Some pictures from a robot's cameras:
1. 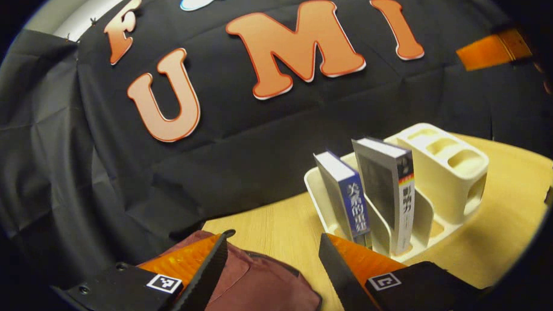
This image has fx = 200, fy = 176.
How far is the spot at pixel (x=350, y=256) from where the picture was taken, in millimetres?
97

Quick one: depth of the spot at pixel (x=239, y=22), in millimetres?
353

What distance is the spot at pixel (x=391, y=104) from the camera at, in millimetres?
439

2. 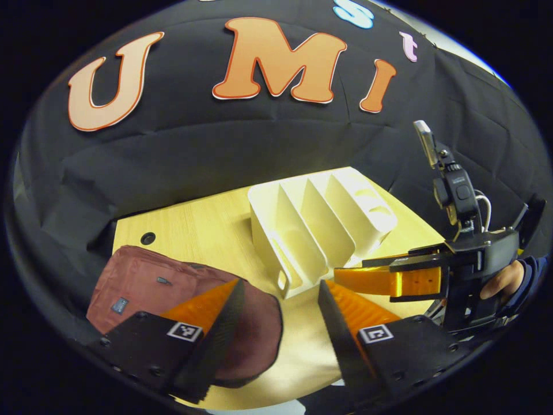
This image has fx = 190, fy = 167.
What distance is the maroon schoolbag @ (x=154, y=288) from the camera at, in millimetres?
298

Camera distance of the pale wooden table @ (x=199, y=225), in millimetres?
553

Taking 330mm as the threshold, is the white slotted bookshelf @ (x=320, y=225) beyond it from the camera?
Yes.

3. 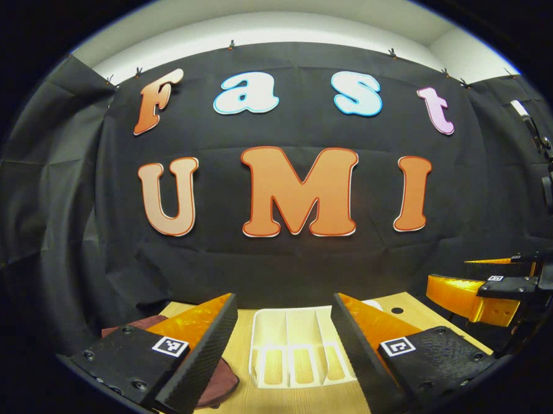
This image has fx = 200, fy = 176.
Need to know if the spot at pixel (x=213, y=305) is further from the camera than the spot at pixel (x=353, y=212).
No.

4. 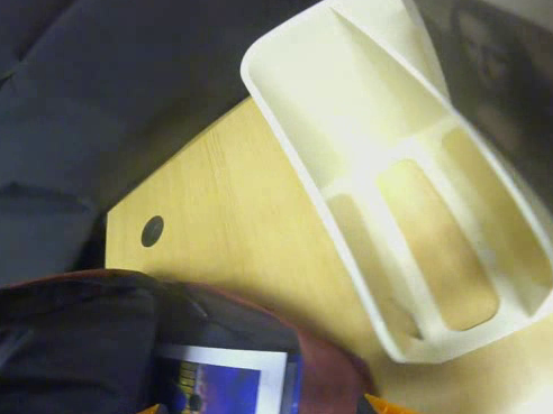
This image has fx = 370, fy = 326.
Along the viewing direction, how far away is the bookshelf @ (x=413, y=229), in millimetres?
294

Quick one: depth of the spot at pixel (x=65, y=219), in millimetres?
624

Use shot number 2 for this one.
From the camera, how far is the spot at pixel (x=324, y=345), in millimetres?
299

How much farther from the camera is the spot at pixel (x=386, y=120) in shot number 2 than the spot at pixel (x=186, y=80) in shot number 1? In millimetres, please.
292

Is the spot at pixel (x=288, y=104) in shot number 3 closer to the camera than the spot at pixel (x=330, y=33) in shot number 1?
No.

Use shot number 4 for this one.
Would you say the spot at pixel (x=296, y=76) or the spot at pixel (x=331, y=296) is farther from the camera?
spot at pixel (x=331, y=296)

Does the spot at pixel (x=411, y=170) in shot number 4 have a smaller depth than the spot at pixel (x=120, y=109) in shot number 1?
Yes.

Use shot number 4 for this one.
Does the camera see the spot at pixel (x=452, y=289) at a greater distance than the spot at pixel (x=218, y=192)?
No.

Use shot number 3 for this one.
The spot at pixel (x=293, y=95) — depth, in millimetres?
604

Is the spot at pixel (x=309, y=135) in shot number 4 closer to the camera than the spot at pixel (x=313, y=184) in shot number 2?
Yes.

